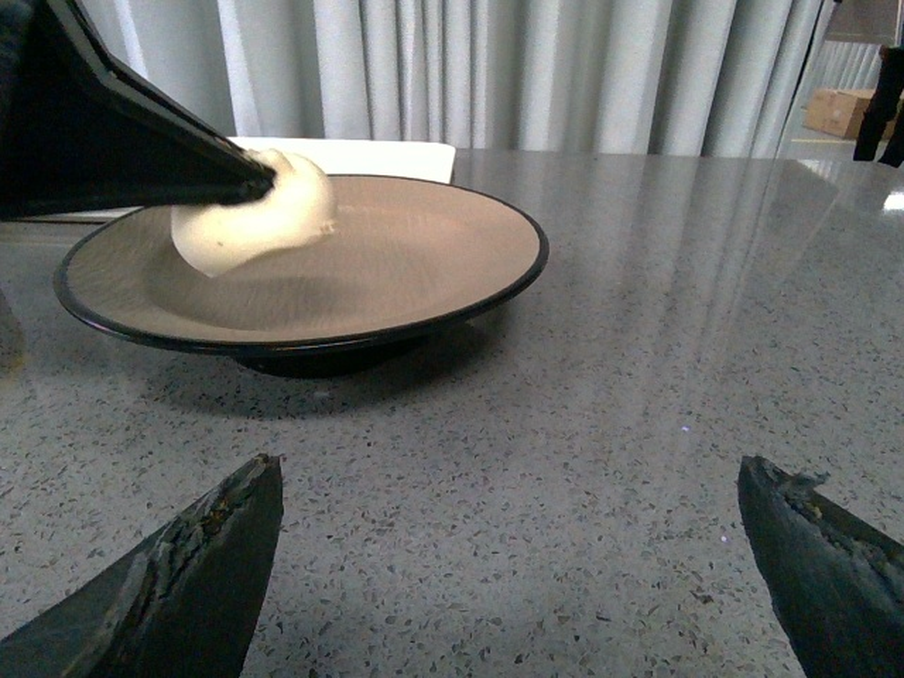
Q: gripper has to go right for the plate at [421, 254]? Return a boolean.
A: false
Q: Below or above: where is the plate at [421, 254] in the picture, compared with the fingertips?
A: above
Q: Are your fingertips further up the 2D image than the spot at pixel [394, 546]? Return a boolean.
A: true
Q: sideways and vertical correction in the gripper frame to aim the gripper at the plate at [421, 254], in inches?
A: 1.0 to the left, then 1.8 down
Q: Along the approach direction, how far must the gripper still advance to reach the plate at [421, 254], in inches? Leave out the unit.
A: 8.8
